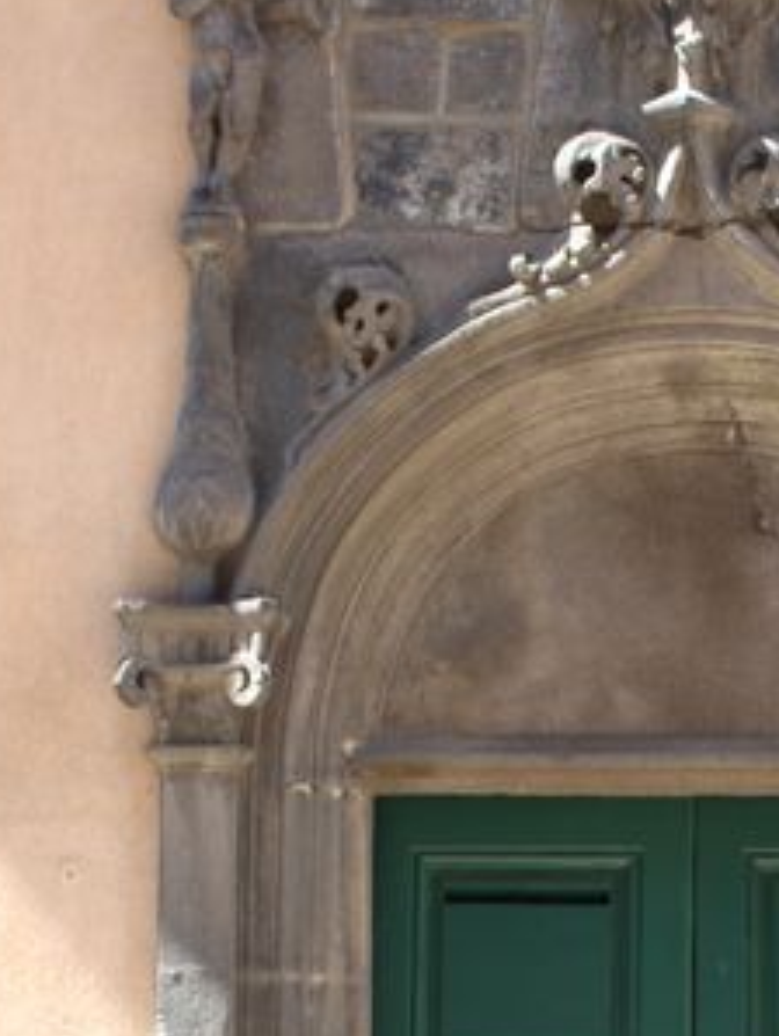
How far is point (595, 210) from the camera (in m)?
5.406
